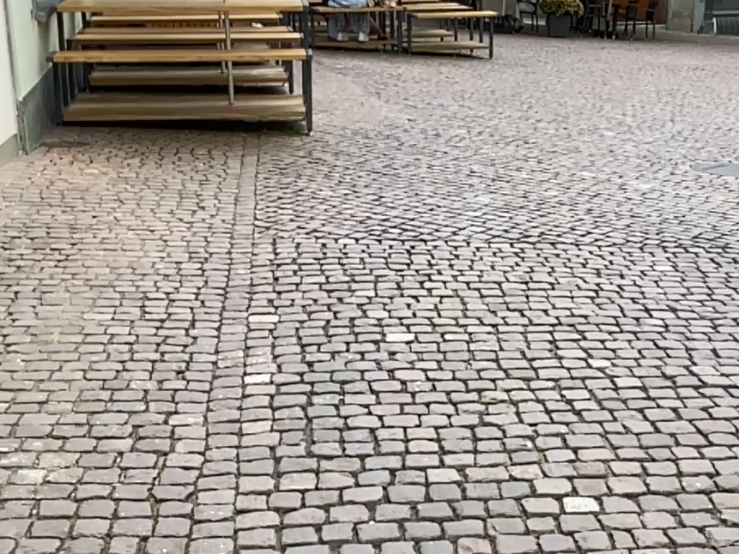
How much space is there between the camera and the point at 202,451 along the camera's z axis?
402 cm

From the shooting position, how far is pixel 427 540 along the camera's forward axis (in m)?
3.40

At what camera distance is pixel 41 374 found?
467 cm

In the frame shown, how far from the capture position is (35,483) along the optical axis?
3.79 m

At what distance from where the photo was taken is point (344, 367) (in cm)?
474

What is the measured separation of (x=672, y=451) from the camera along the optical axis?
13.1 feet
